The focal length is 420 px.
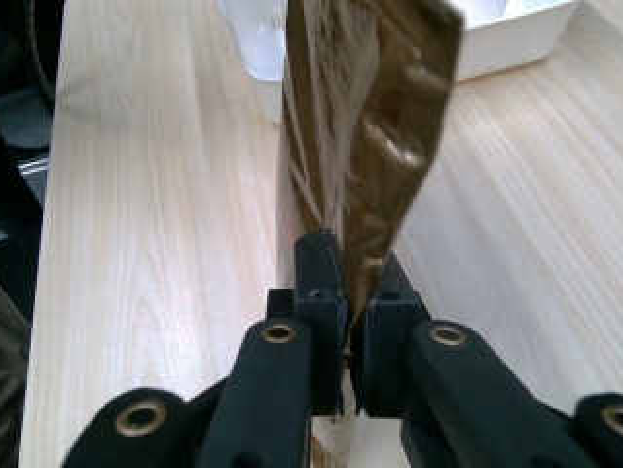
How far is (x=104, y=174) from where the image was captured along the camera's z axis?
12.05 inches

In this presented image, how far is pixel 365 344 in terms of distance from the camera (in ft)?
0.260

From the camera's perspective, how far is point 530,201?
0.828 feet

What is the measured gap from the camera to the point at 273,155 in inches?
11.56

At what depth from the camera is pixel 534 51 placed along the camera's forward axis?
0.968 feet

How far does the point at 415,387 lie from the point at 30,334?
34.4 centimetres

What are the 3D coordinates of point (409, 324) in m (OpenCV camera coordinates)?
(0.018, 0.016, 0.078)

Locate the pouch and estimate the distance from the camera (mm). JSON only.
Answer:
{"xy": [359, 117], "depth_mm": 68}

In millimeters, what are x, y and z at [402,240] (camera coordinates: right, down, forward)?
(52, 4, 249)

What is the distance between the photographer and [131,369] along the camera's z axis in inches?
8.89

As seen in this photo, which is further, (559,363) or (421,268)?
(421,268)

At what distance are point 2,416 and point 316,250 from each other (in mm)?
301

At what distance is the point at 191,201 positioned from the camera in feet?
0.925

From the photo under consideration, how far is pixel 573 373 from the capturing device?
7.92 inches

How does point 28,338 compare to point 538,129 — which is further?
point 28,338

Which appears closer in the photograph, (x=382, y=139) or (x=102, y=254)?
(x=382, y=139)

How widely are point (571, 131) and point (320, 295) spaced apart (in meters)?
0.268

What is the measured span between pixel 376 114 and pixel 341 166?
15mm
